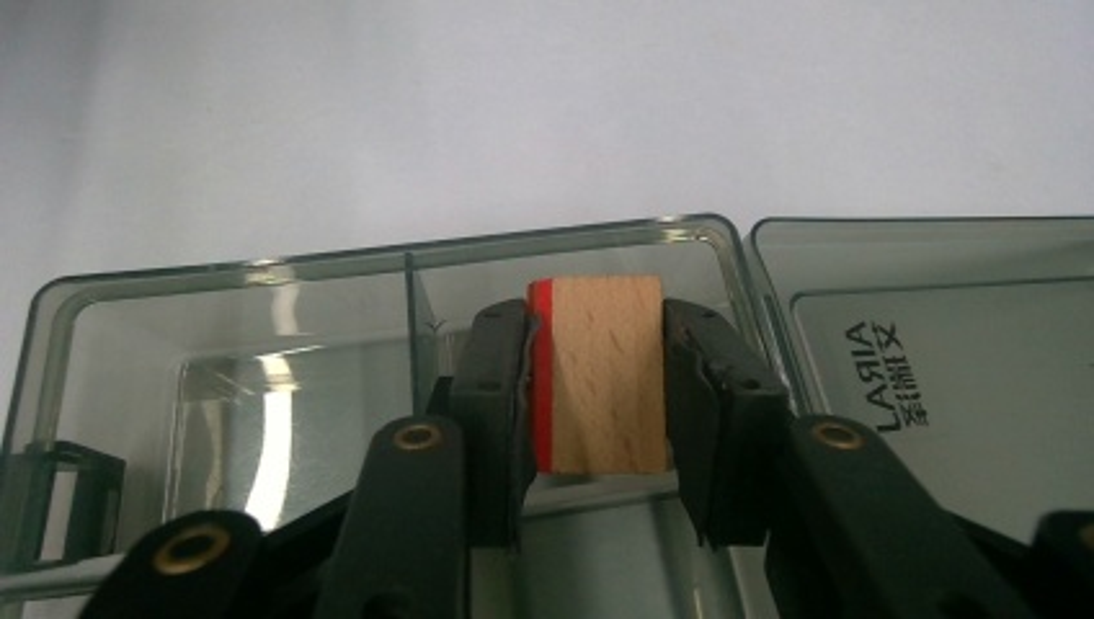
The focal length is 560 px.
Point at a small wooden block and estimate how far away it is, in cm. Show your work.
Pixel: (597, 359)
Opposite edges: (596, 276), (600, 472)
Apparent size = √((600 - 596)² + (472 - 276)²) = 196 px
Real size ≈ 2.9 cm
Distance = focal length · real size / apparent size = 560 · 2.9 / 196 = 8.3 cm
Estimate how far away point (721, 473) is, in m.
0.071
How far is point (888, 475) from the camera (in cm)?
6.0
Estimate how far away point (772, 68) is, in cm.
18.9
